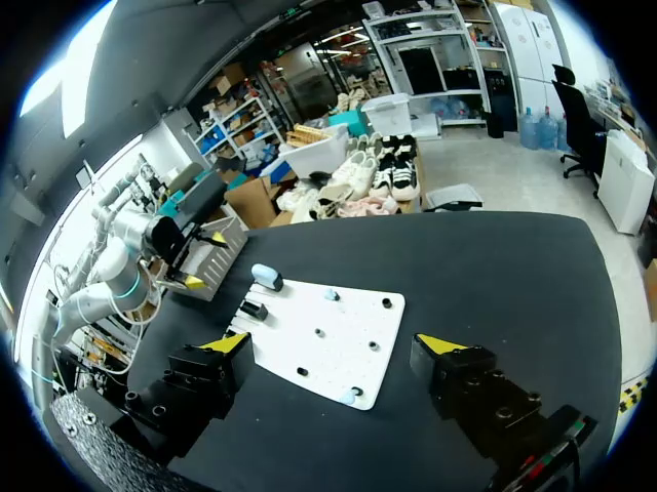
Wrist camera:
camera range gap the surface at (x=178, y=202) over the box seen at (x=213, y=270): 796 mm.
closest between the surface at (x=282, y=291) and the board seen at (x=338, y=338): The board seen at (x=338, y=338).
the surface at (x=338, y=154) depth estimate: 1139 mm.
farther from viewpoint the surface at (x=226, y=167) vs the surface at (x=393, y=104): The surface at (x=226, y=167).
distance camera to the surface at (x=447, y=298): 257 mm.
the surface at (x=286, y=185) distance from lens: 2035 mm.
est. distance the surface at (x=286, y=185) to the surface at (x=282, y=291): 1868 mm.
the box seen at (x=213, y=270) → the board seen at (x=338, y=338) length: 372 mm.
